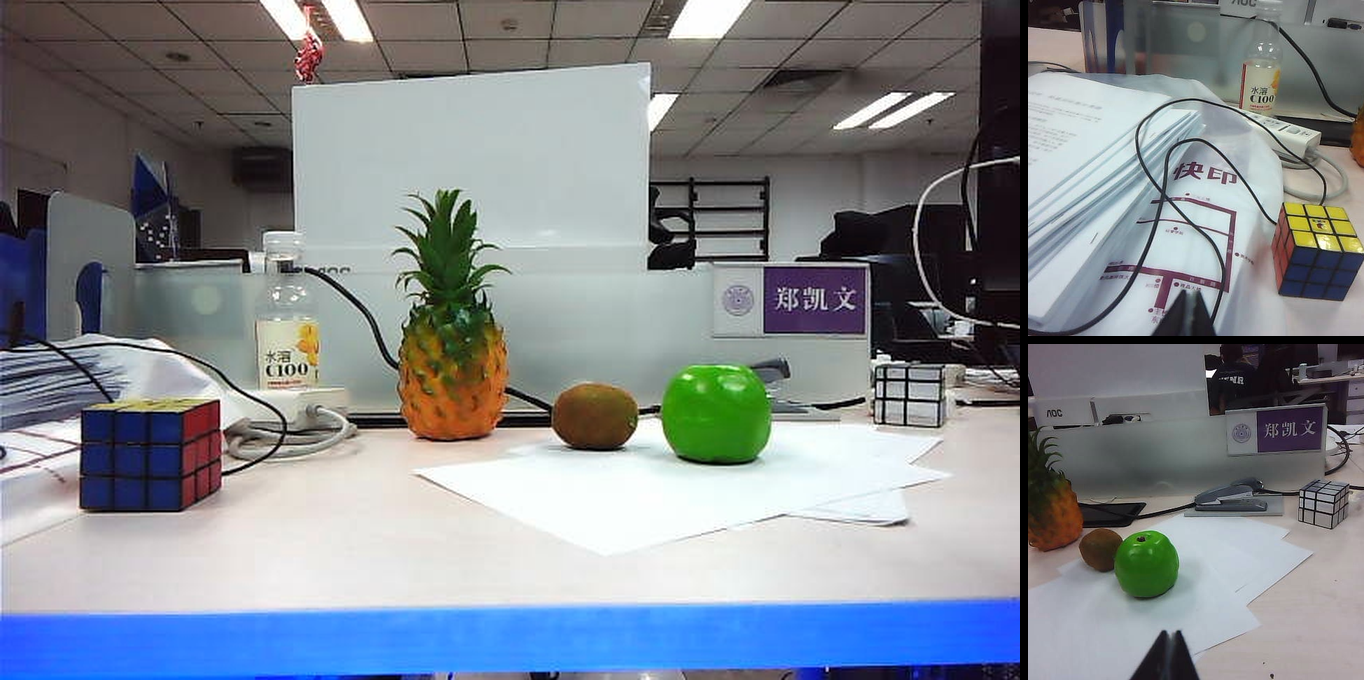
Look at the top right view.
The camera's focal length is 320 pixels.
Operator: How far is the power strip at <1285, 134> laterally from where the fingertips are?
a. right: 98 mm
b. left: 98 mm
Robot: a
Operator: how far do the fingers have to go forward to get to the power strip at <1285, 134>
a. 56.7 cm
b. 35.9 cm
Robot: b
